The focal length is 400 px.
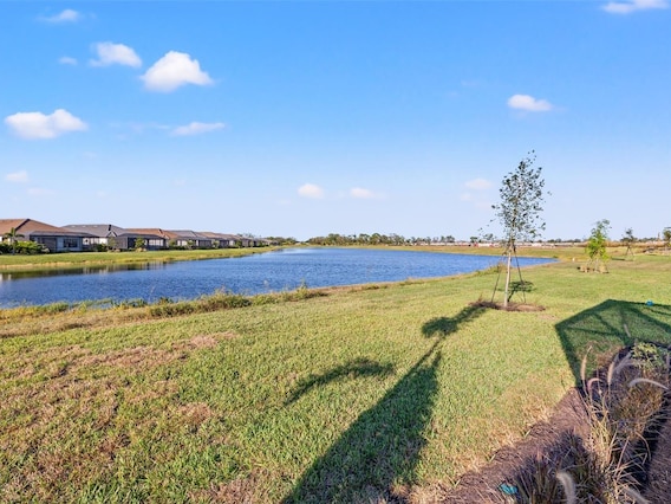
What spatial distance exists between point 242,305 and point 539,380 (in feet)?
32.5

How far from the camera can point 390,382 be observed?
552cm

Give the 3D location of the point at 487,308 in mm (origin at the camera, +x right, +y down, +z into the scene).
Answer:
(4526, 1685, 12051)

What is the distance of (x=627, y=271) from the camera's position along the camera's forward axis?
2644cm

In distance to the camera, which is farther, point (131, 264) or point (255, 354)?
point (131, 264)

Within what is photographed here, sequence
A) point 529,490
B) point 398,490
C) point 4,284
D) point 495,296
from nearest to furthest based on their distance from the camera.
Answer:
point 529,490 < point 398,490 < point 495,296 < point 4,284

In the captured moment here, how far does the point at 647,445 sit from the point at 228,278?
26284 millimetres

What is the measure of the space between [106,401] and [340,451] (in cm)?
293

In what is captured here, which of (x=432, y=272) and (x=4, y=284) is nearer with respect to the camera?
(x=4, y=284)

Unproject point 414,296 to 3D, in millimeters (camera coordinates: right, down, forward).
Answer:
(2921, 1663, 14991)

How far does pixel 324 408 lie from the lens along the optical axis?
4595mm

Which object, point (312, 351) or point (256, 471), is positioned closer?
point (256, 471)

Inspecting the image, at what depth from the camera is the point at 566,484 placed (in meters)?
2.04

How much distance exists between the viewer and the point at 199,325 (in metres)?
9.11

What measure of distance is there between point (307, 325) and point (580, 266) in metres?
29.2

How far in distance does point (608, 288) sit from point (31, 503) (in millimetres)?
20295

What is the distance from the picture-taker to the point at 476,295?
598 inches

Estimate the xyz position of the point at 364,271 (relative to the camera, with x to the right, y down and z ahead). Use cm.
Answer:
(253, 175, 3533)

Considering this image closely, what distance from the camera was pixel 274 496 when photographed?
3.01 meters

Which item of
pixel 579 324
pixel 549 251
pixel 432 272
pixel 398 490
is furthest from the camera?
pixel 549 251

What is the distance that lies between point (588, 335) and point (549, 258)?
61.6m

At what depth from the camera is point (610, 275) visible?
79.1ft

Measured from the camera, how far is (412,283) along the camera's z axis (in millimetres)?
22220
